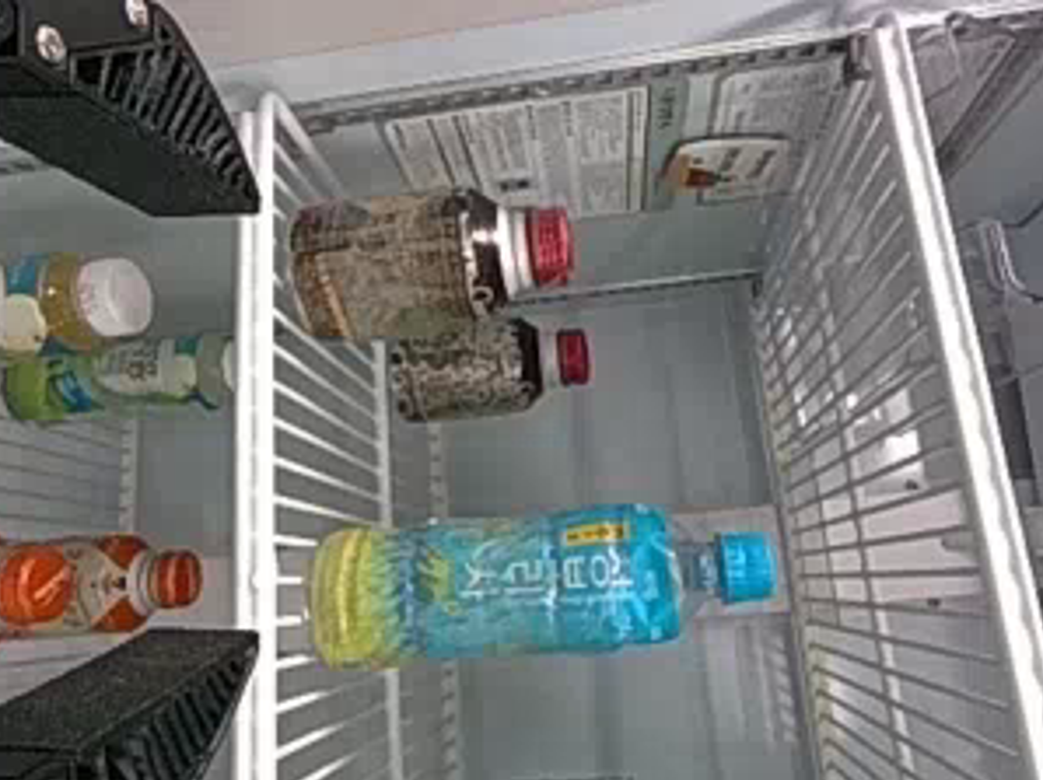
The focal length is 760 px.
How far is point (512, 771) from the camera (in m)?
0.60
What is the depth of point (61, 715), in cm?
12.3
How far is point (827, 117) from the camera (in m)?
0.42
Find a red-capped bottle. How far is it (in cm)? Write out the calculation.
Position in the image: (470, 376)
Edge pixels: (392, 385), (586, 352)
Apparent size = sqrt((586 - 392)**2 + (385 - 352)**2) = 197 px
Physical size ~ 12.6 cm
Depth = focal length * physical size / apparent size = 760 * 12.6 / 197 = 48.6 cm
